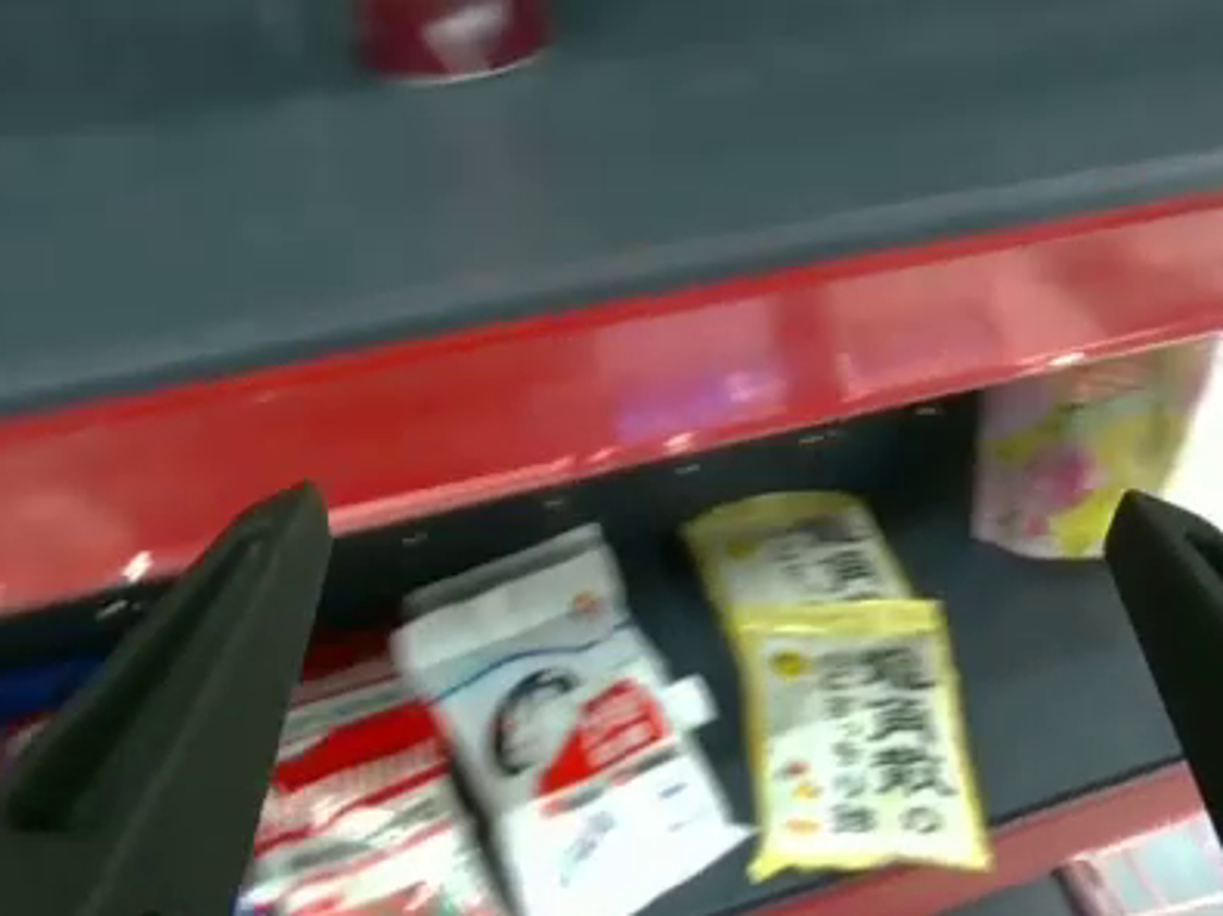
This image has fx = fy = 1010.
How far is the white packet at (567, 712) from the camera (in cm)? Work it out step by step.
Actual size ~ 20.9 cm
Opposite edges: (507, 582), (652, 898)
Size in the image = sqrt((652 - 507)**2 + (898 - 582)**2) = 348 px
Depth = focal length * actual size / size in the image = 1010 * 20.9 / 348 = 60.7 cm
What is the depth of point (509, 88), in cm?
32.6
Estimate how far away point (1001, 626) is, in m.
0.695
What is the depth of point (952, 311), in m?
0.270
